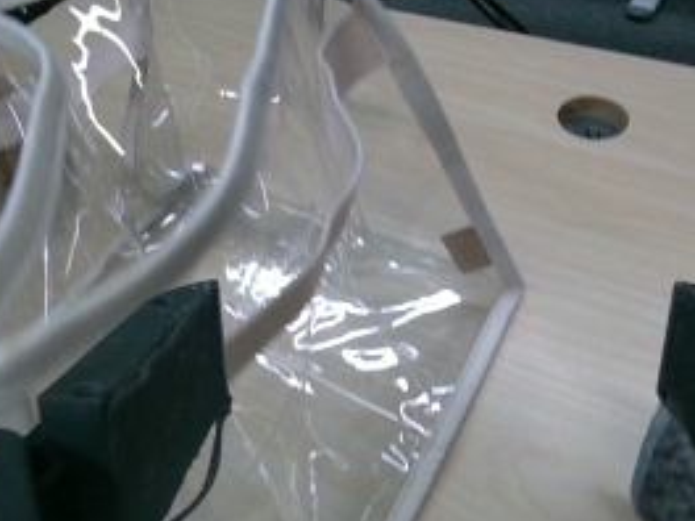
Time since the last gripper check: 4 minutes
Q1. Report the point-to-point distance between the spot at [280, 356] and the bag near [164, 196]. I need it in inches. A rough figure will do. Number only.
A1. 6

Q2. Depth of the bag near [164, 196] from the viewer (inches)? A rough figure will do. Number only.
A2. 16

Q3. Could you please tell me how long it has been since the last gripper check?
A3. 4 minutes

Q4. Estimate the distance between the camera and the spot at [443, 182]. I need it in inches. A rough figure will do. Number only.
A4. 15

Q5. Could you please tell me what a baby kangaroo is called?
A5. A joey

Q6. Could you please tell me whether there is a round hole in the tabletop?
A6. Yes, there is.

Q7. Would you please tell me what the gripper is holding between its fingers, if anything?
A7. The gripper doesn't appear to be gripping anything, as its dark fingers are spread wide apart.

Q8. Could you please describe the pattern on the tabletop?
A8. The tabletop has a pale wood-grain pattern.

